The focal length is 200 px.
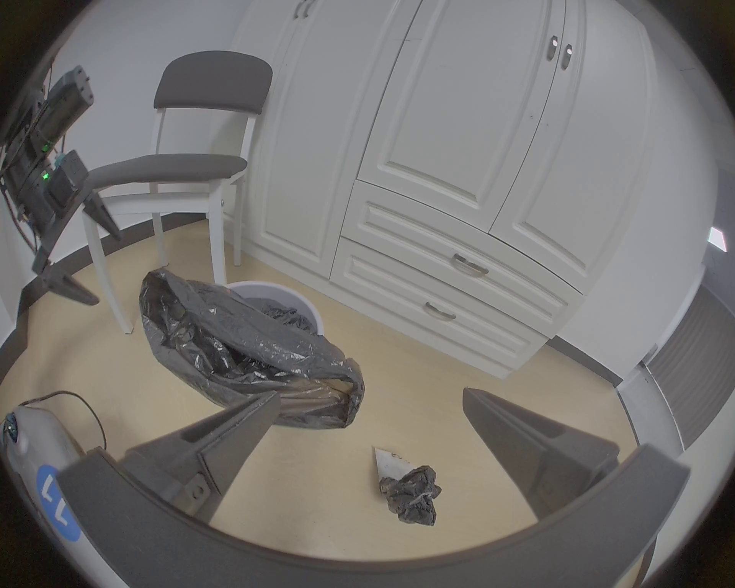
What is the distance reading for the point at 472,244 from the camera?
0.497 metres

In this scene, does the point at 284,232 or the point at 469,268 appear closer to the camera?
the point at 469,268

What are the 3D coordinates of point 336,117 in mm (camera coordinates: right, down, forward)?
(-91, -511, 451)

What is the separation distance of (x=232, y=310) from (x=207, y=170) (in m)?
0.268

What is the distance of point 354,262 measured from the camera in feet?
2.162

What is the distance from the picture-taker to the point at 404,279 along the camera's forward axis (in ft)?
2.050

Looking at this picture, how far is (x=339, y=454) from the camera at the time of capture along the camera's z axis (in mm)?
357

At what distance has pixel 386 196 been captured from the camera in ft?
1.709

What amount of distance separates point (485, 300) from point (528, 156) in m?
0.419

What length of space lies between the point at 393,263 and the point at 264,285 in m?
0.384

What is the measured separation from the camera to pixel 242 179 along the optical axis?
1.806 feet

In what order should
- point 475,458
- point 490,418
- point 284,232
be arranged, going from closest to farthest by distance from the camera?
point 490,418, point 475,458, point 284,232

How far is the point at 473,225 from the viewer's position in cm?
47.9

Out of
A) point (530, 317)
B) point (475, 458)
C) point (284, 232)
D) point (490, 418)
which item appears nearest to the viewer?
point (490, 418)

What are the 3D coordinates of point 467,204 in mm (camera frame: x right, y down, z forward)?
(261, -236, 461)

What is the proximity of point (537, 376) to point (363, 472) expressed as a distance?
97.0cm

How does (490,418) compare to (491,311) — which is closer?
(490,418)

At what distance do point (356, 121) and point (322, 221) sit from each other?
0.322 m

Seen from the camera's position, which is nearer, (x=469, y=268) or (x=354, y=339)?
(x=469, y=268)

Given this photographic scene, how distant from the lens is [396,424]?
1.478 ft

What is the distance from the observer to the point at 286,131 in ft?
1.679

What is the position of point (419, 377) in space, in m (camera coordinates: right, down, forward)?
(0.166, 0.263, 0.598)

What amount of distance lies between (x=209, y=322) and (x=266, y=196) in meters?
0.638
